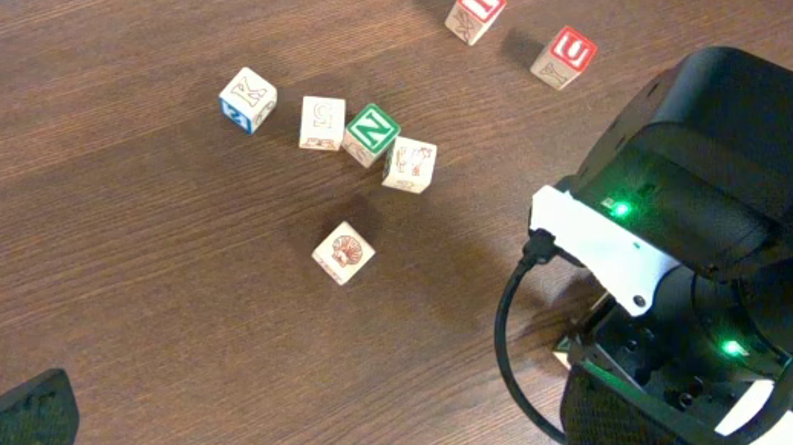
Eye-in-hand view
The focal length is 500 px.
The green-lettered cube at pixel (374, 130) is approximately 3.9 centimetres in width.
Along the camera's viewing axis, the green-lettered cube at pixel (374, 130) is 35.8 centimetres out.
